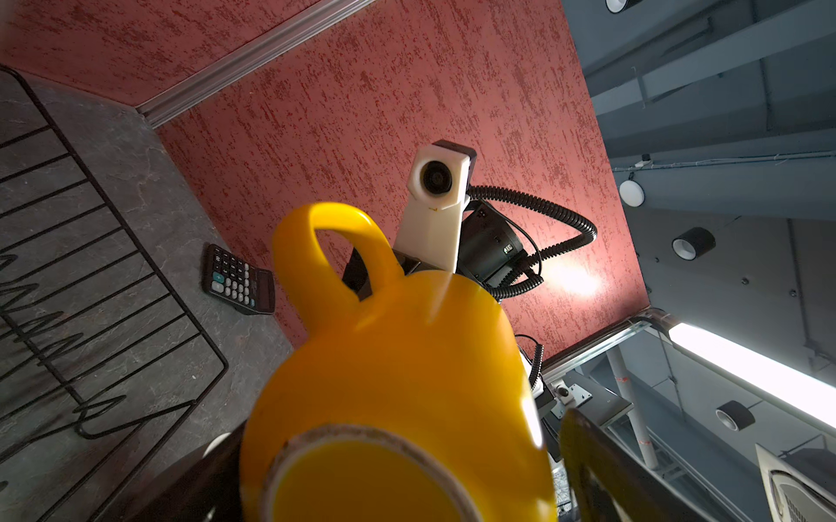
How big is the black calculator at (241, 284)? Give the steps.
True span ≈ 15.3 cm
Endpoints: (204, 266), (274, 301)
Span in the image = √((274 - 204)² + (301 - 266)²) = 78 px
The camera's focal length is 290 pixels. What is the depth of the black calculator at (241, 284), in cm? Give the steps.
Depth = focal length × true span / span in the image = 290 × 15.3 / 78 = 56.9 cm
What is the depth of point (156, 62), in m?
0.529
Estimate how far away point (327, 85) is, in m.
0.672
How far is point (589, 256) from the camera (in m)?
0.832
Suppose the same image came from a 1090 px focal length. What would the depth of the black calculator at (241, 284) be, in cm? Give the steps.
Depth = focal length × true span / span in the image = 1090 × 15.3 / 78 = 213.8 cm
